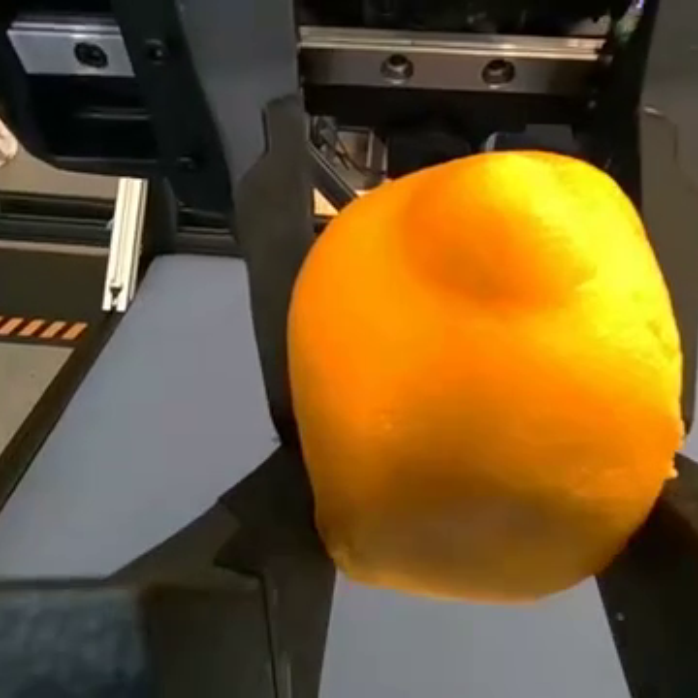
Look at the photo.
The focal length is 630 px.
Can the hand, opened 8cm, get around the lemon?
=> Yes
